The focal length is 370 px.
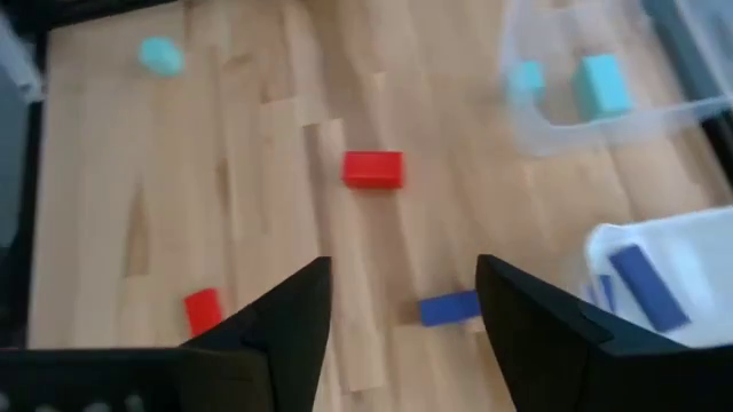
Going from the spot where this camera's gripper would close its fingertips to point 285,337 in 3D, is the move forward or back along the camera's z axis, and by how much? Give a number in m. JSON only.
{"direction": "back", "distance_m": 0.043}

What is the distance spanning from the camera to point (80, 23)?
0.481 metres

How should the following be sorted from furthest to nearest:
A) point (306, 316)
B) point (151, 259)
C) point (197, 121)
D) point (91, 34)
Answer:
point (91, 34) → point (197, 121) → point (151, 259) → point (306, 316)

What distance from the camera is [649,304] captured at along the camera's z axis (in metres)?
0.321

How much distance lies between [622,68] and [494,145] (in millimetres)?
168

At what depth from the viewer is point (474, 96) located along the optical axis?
0.405m

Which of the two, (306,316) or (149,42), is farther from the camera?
(149,42)

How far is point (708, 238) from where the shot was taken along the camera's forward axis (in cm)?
34.4

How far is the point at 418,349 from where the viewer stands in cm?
34.4

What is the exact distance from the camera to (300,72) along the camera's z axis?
0.433 meters

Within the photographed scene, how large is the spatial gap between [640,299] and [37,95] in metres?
0.702

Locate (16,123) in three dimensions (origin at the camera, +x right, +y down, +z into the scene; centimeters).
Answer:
(-42.8, -10.1, 44.0)

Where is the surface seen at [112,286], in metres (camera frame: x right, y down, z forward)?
(-0.272, 0.083, 0.383)

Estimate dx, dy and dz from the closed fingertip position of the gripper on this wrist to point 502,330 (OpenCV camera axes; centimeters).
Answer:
(2.0, 1.1, -2.1)

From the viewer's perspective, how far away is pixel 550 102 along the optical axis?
39.6cm

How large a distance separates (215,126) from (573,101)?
39.7cm

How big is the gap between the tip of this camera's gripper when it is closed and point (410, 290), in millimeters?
258

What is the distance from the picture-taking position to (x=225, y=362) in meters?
0.046

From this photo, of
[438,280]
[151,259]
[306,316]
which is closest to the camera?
[306,316]

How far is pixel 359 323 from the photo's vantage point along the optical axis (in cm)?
35.4

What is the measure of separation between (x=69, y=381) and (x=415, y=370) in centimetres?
33.8

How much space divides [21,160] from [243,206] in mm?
285

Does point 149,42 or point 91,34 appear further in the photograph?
point 91,34

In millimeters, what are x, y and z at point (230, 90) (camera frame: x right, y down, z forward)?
(-168, -137, 435)

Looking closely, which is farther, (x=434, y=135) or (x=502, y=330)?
(x=434, y=135)

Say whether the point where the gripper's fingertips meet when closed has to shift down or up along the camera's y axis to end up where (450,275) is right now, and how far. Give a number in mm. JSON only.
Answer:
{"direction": "down", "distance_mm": 48}
